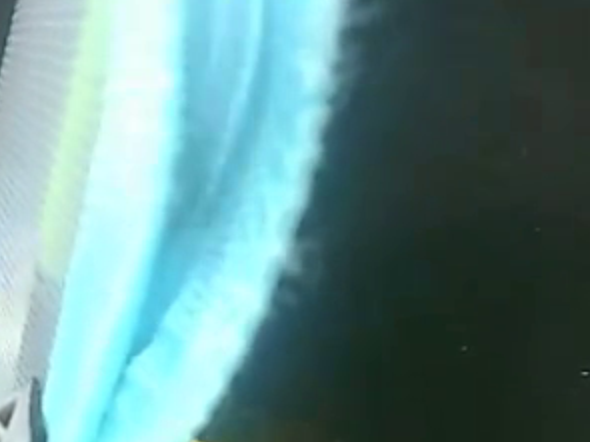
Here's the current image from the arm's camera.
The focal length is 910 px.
Prompt: distance camera the spot at pixel 445,133
(Unit: cm) Answer in a sentence.
Response: The depth is 32.3 cm.

Prompt: Report the point-to-point distance between the spot at pixel 229,423 and the spot at pixel 445,133. (Unit: cm) Answer in a sentence.
Response: It comes to 12.7 cm.

Prompt: What is the depth separation between the spot at pixel 229,423 and the spot at pixel 435,23, the farther of the two, in cm? Answer in a sentence.
Response: The spot at pixel 435,23 is 9.2 cm farther back.

Prompt: What depth does the camera see the spot at pixel 243,407 at, in cm? Tell me briefly.
Response: 26.4 cm, roughly.

Prompt: distance between the spot at pixel 559,163 and the spot at pixel 429,215, in cm? Answer in a sentence.
Response: It comes to 4.5 cm.

Prompt: Check whether the distance from the camera to the spot at pixel 429,215 exceeds 10 cm. Return a boolean.
Response: true

Prompt: Give me the range from the camera to the spot at pixel 559,163. (Unit: cm) Answer in a sentence.
Response: It's about 31.3 cm away.

